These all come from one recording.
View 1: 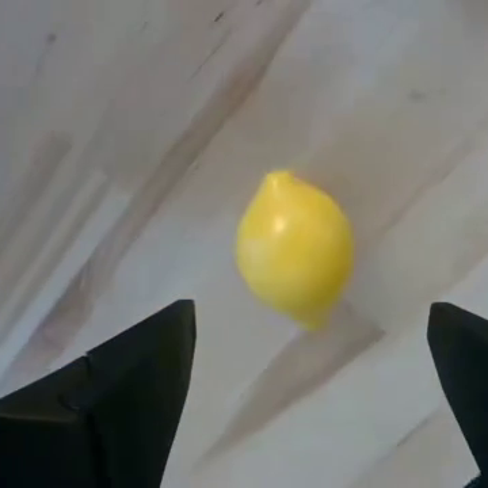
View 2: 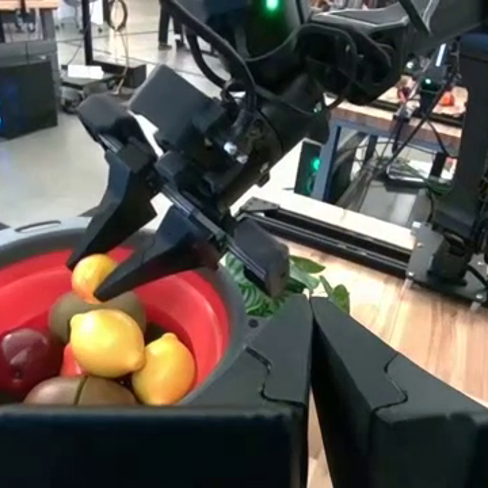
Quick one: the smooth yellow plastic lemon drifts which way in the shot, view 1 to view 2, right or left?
left
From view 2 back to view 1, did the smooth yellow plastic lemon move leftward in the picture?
no
